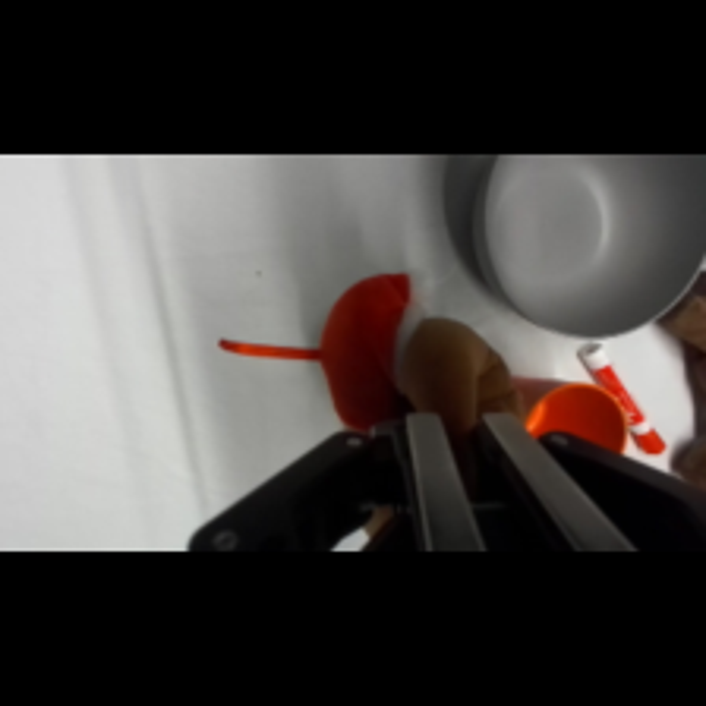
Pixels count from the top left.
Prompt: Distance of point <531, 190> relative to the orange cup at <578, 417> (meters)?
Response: 0.189m

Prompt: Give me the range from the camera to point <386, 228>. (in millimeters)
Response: 306mm

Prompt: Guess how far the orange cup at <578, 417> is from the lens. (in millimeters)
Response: 302mm

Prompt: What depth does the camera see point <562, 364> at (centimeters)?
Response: 33.9cm

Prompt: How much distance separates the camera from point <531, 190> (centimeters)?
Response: 31.4cm

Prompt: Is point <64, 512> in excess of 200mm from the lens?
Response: yes

